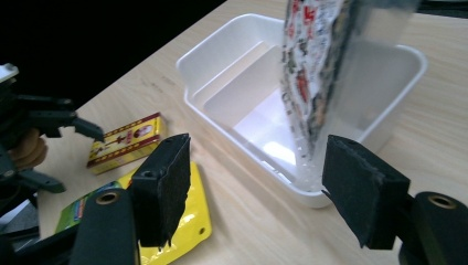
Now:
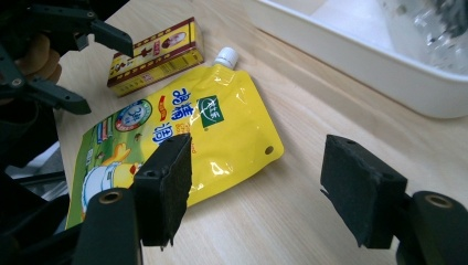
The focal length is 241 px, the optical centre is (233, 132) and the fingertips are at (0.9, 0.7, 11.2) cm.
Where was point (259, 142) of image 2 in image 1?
[195, 224]
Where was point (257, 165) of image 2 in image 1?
[193, 242]
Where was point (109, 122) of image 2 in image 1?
[86, 201]
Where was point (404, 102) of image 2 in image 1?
[291, 196]
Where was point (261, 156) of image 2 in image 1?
[196, 235]
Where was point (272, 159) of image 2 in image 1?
[202, 238]
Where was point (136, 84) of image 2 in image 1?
[111, 165]
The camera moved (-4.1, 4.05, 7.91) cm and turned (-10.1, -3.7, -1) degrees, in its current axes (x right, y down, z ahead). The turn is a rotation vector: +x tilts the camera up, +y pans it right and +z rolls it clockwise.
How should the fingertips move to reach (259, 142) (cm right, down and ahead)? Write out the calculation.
In image 1: (195, 224)
Lens distortion: small
Corrected for the turn = (195, 224) rotated by (10.1, 3.7, 1) degrees = (211, 177)
Shift in x = 211 - 259 = -48 px
Pixels from centre = 211 - 233 = -22 px
Depth = (focal length · move right - pixels from centre · move ahead) / shift = (241 · (-4.1) - (-22) · 7.91) / (-48) = (-988.1 - (-174.02)) / (-48) = -814.08 / (-48) = 17.0 cm
Right of the camera = (x - centre x) · depth / focal length = (259 - 233) · 17.0 / 241 = 1.8 cm
Down from the camera = (y - centre y) · depth / focal length = (142 - 132) · 17.0 / 241 = 0.7 cm
From the fingertips = (right, down, depth) - fingertips = (1.8, 0.7, 17.0) - (0.9, 0.7, 11.2) = (0.9, 0.0, 5.8) cm
Between the fingers? no
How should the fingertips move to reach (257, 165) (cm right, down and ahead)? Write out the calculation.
In image 1: (193, 242)
Lens distortion: small
Corrected for the turn = (193, 242) rotated by (10.1, 3.7, 1) degrees = (209, 193)
Shift in x = 209 - 257 = -48 px
Pixels from centre = 209 - 233 = -24 px
Depth = (focal length · move right - pixels from centre · move ahead) / shift = (241 · (-4.1) - (-24) · 7.91) / (-48) = (-988.1 - (-189.84)) / (-48) = -798.26 / (-48) = 16.6 cm
Right of the camera = (x - centre x) · depth / focal length = (257 - 233) · 16.6 / 241 = 1.7 cm
Down from the camera = (y - centre y) · depth / focal length = (165 - 132) · 16.6 / 241 = 2.3 cm
From the fingertips = (right, down, depth) - fingertips = (1.7, 2.3, 16.6) - (0.9, 0.7, 11.2) = (0.8, 1.6, 5.4) cm
Between the fingers? no
